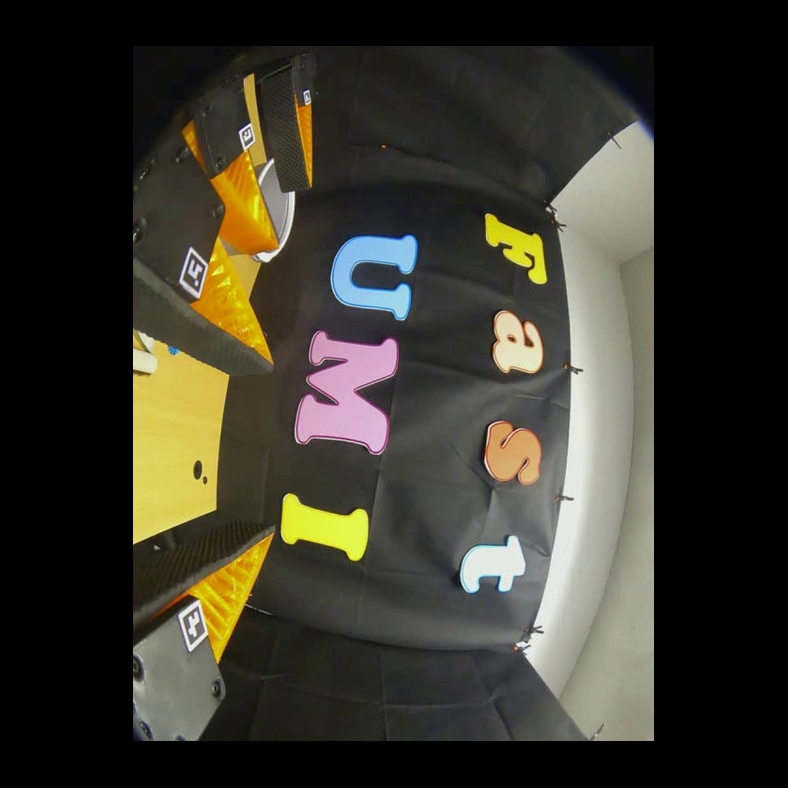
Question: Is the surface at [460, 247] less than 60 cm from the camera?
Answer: nope

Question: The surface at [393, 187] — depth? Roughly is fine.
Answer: 89 cm

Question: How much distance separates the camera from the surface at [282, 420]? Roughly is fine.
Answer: 75 cm

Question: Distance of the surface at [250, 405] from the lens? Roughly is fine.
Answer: 75 cm

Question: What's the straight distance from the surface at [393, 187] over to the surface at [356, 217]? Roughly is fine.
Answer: 20 cm

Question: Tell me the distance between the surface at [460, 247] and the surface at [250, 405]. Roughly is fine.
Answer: 85 cm

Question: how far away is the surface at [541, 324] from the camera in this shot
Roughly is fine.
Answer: 84 cm

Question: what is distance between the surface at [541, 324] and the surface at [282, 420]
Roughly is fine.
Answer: 91 cm

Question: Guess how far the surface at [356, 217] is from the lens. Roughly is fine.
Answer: 87 cm

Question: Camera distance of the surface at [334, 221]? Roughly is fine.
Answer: 87 cm

